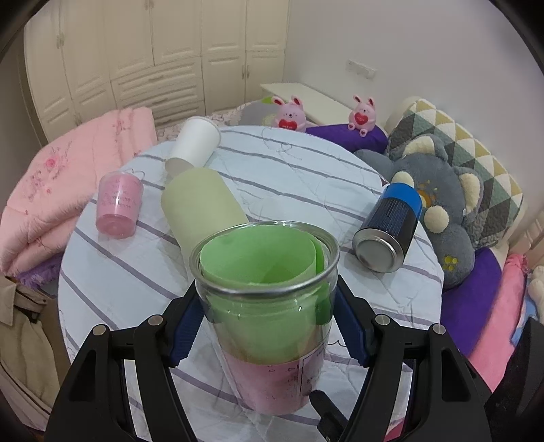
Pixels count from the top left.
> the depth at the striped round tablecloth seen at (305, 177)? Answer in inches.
The camera is 12.3 inches from the striped round tablecloth seen at (305, 177).
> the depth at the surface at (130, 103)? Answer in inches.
The camera is 49.5 inches from the surface at (130, 103).
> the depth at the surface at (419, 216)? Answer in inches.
The camera is 8.5 inches from the surface at (419, 216).
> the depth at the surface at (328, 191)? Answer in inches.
The camera is 11.7 inches from the surface at (328, 191).
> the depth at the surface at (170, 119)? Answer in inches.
The camera is 61.6 inches from the surface at (170, 119).
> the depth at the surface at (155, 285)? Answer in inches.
The camera is 7.7 inches from the surface at (155, 285).
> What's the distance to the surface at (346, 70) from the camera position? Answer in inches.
Depth: 41.2 inches.
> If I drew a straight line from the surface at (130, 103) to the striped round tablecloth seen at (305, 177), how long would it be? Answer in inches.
Roughly 70.8 inches.
